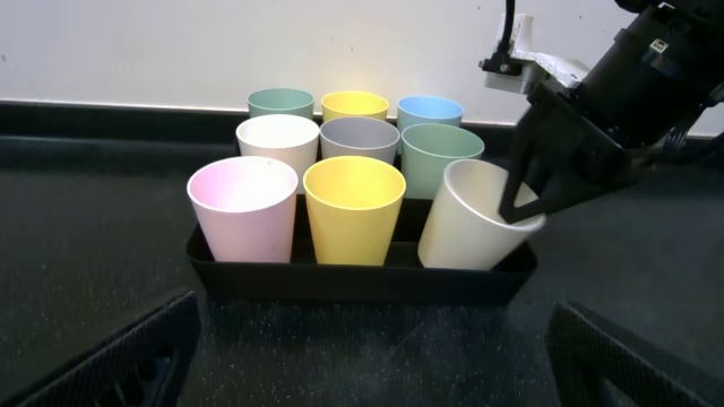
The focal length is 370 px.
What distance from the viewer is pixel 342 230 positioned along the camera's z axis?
0.259 m

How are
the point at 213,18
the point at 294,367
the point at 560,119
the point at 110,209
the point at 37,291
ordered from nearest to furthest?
the point at 560,119, the point at 294,367, the point at 37,291, the point at 110,209, the point at 213,18

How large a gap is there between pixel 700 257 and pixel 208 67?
618 millimetres

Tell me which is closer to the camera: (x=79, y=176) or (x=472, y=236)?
(x=472, y=236)

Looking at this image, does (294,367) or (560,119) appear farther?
(294,367)

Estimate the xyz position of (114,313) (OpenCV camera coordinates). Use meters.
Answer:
(-0.180, 0.082, 0.272)

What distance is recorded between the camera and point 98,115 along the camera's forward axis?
50.1cm

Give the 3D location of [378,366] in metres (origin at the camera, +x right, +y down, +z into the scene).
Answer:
(0.016, 0.111, 0.249)

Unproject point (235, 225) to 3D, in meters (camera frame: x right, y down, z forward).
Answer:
(-0.079, 0.014, 0.242)

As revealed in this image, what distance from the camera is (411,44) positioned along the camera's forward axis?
1.630ft

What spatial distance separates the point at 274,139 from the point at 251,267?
0.526 ft

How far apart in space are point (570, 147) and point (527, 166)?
4.0cm

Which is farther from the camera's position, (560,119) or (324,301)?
(324,301)

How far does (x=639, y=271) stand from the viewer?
34.5cm

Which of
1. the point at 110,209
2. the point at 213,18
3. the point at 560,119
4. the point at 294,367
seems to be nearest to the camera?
the point at 560,119

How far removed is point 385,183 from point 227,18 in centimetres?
33.6

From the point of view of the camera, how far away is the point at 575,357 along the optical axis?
0.085 metres

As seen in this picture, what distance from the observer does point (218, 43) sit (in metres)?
0.487

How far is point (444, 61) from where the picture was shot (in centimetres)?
51.0

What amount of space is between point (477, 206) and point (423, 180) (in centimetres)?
6.3

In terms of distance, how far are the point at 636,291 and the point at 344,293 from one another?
0.261 metres

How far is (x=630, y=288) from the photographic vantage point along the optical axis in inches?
12.81

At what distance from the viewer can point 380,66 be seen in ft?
1.676
